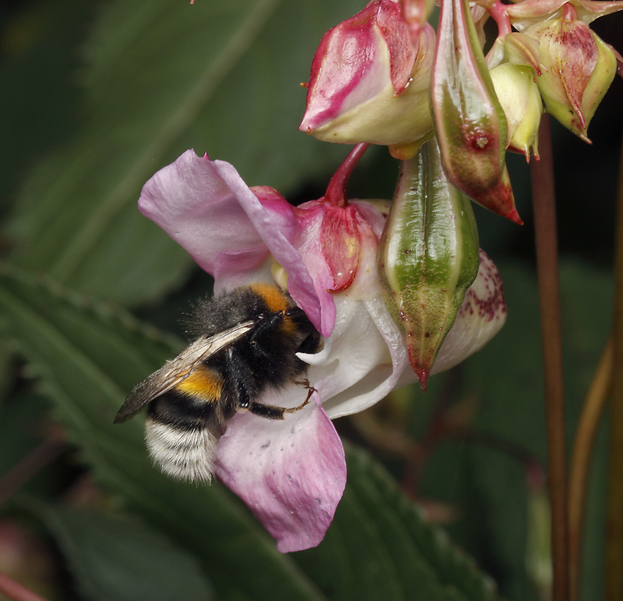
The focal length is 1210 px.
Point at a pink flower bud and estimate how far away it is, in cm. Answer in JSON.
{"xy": [572, 70], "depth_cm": 9.5}
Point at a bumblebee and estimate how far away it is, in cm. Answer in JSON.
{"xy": [223, 376], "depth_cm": 11.1}
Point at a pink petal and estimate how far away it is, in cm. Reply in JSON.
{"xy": [279, 247], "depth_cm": 9.6}
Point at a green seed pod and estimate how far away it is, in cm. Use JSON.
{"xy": [426, 255], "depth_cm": 9.7}
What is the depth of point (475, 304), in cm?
10.5
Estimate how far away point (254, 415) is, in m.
0.113
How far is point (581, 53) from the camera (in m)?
0.095
